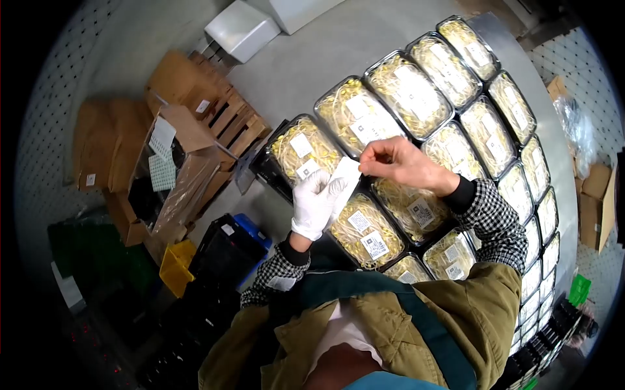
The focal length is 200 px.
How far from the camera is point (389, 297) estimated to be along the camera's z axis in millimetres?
251

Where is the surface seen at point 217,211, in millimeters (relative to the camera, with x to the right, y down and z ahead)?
(-909, 119, 1557)

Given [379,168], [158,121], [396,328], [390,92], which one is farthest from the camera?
[158,121]

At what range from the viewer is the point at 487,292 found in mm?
178

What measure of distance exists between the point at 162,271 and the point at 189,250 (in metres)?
0.465

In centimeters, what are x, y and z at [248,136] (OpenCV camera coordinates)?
(-51.2, -41.6, 126.3)

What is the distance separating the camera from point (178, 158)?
83.7 cm

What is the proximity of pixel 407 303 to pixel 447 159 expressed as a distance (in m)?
0.292

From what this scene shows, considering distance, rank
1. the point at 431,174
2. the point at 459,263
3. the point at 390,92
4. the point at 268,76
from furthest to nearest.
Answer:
the point at 268,76 → the point at 459,263 → the point at 390,92 → the point at 431,174

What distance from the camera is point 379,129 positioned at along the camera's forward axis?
35.7cm

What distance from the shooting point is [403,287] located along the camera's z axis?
11.01 inches

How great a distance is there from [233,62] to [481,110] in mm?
1832

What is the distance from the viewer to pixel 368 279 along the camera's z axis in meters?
0.315

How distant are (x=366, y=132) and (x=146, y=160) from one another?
4.128ft

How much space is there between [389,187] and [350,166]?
134 mm

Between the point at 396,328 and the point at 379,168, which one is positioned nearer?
the point at 396,328

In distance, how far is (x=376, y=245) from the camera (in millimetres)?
408

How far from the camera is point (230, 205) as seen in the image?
60.60 inches

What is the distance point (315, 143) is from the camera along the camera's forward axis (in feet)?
1.244

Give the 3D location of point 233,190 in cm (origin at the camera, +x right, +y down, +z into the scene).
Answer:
(-72.9, -6.0, 153.0)

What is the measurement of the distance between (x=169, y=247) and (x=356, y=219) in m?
1.932

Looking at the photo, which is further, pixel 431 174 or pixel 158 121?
pixel 158 121

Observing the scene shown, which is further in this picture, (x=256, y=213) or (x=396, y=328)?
(x=256, y=213)
